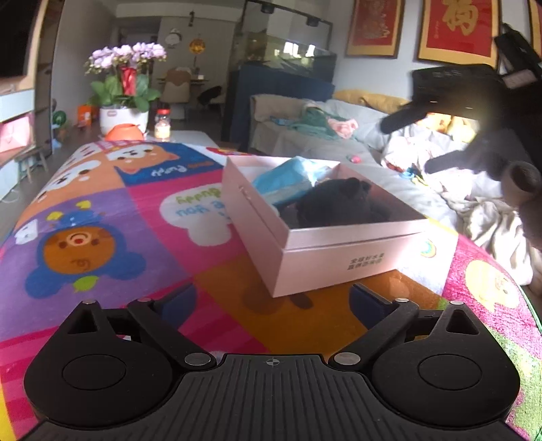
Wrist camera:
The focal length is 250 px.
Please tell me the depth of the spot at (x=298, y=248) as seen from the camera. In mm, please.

About 190 millimetres from the camera.

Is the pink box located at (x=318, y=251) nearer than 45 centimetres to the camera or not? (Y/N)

Y.

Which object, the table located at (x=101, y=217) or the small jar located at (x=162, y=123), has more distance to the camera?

The small jar is farther.

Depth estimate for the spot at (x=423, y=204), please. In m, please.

0.760 metres, roughly.

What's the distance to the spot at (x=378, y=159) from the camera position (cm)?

125.1 centimetres, roughly.

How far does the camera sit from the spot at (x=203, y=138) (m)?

The spot at (x=203, y=138) sits about 1.169 metres away.

